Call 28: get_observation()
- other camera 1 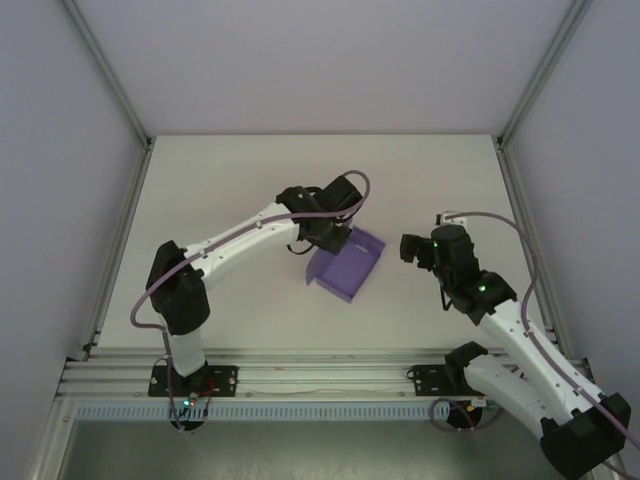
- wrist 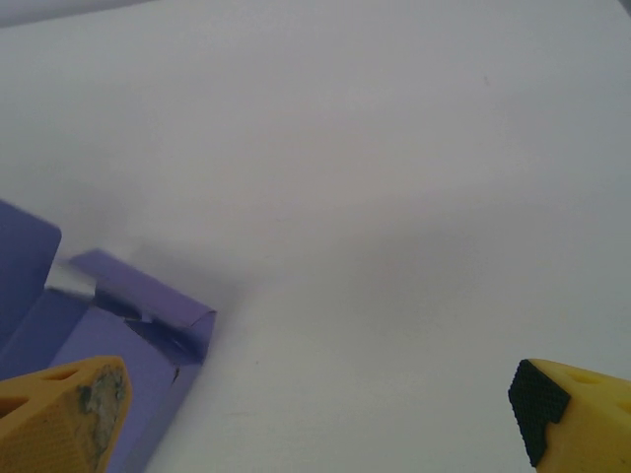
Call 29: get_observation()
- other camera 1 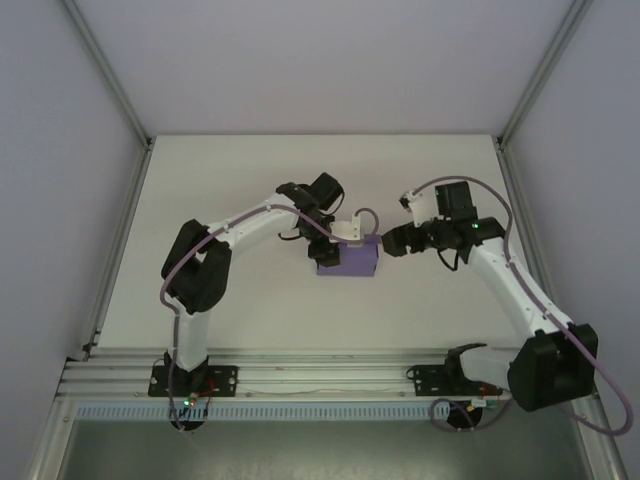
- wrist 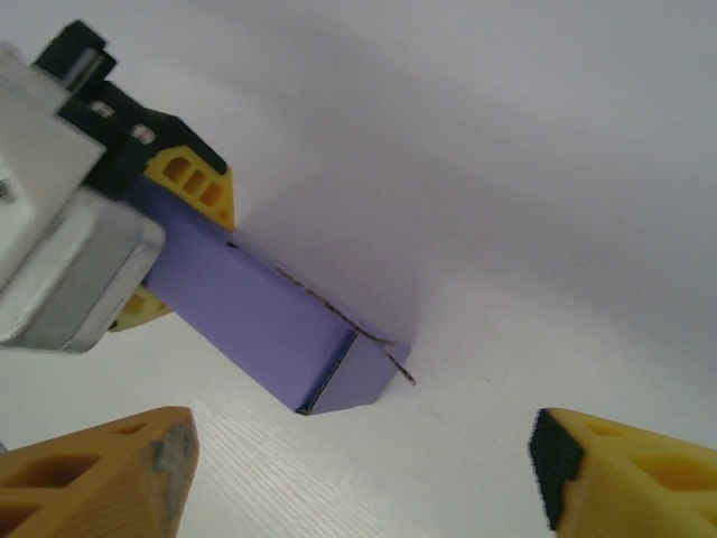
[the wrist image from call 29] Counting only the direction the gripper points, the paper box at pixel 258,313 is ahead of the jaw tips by 7 centimetres.
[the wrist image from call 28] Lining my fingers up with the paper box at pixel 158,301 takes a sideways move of 11 centimetres left.
